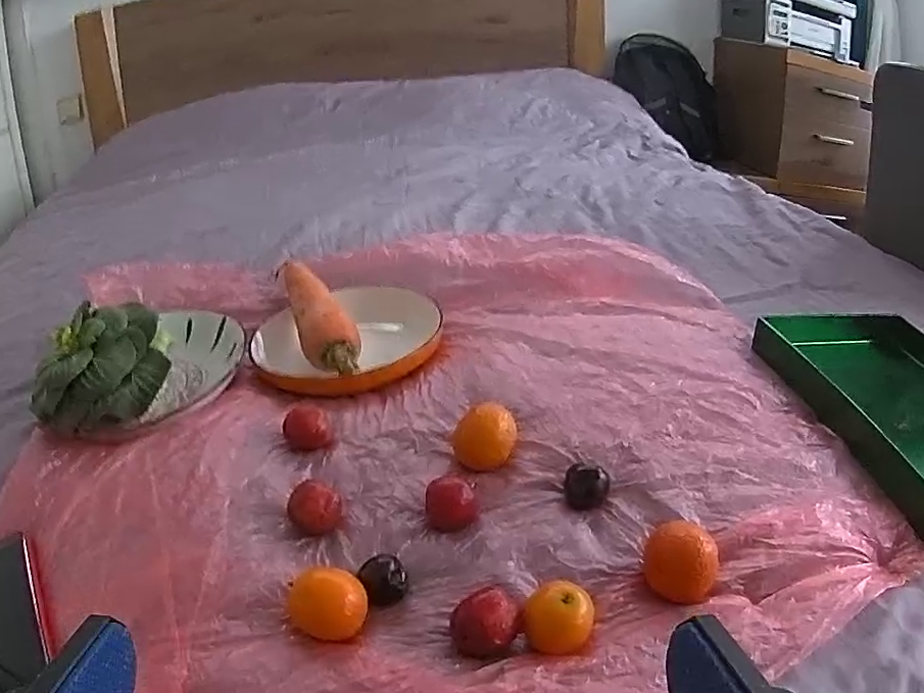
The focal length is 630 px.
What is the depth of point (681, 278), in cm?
58.7
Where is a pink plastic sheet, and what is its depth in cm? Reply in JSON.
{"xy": [617, 360], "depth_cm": 48.1}
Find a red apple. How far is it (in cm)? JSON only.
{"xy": [486, 617], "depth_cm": 29.5}
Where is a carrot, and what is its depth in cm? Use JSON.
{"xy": [328, 333], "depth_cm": 49.1}
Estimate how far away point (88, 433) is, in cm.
44.4
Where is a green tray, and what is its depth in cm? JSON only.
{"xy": [912, 429], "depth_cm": 40.6}
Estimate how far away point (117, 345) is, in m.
0.454
